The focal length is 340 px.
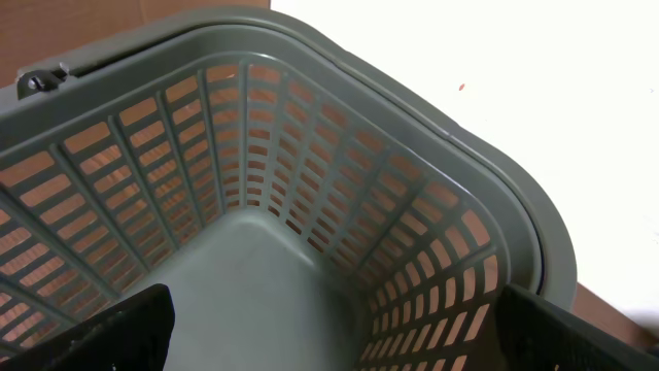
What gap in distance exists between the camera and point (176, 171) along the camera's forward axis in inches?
10.90

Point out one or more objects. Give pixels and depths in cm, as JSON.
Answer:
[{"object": "basket", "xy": [340, 57], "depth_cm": 20.7}]

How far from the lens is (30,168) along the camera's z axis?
184mm

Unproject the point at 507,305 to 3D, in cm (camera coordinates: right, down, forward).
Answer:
(4.5, 3.1, 8.6)

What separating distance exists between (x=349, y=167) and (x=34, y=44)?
50.1 centimetres

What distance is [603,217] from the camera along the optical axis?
447 mm

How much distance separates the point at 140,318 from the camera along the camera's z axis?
8.1 centimetres

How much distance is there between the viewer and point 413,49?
476mm

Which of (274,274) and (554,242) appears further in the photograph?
(274,274)

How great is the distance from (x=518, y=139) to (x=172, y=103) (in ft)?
1.421

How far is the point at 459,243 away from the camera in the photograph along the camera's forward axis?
0.731ft

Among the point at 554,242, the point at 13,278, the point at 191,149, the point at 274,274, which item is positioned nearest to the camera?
the point at 554,242

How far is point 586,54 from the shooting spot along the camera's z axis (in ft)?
1.176

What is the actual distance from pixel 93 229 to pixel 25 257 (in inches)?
1.54

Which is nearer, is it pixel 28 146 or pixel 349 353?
pixel 28 146

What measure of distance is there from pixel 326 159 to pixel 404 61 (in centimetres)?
29.1

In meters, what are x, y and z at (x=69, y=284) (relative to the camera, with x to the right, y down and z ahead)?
(-0.198, 0.074, 0.249)

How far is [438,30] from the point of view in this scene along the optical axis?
439 millimetres
